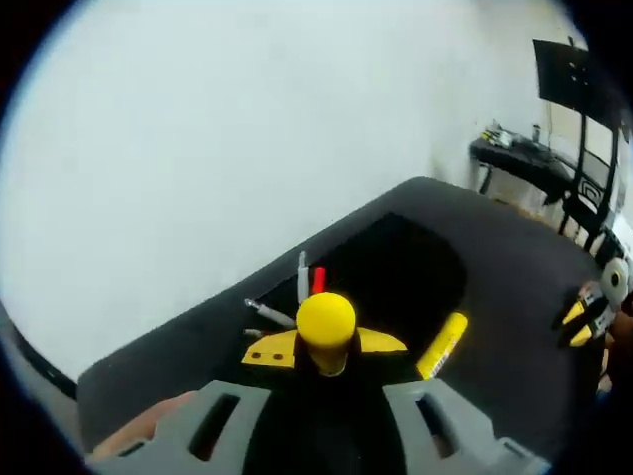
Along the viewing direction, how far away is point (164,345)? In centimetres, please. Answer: 26.1 centimeters
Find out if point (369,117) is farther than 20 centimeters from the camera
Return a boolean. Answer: true
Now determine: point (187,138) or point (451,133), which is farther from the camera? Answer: point (451,133)
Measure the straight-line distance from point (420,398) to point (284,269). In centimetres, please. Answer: 34.1 centimeters
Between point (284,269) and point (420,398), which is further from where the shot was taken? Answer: point (284,269)
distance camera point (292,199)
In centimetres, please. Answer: 38.0 centimeters
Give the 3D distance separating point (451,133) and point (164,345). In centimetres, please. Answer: 109.1 centimeters
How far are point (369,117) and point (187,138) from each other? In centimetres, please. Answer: 36.3 centimeters
